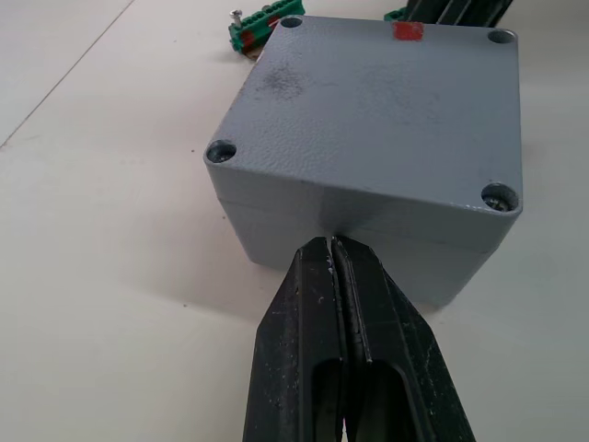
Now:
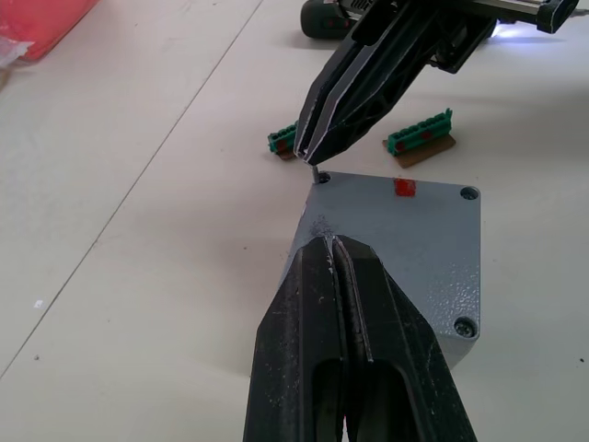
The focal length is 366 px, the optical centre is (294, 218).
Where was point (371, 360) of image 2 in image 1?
on the gripper
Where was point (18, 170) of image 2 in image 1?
out of view
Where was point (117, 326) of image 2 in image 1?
[22, 242]
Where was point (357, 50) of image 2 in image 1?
moved
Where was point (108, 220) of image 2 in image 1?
[23, 120]
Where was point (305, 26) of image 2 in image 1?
out of view
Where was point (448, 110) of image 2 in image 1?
out of view
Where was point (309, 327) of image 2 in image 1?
on the gripper
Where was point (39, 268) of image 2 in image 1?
out of view
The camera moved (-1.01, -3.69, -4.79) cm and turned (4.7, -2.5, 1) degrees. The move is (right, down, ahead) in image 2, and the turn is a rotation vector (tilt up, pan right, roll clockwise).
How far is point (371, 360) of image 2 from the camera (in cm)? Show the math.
Match in image 1: it moves with the camera, so can't triangulate
Estimated depth ≈ 5.7 cm
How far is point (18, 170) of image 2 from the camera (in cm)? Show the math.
Match in image 1: out of view, so can't triangulate
Estimated depth ≈ 31.3 cm
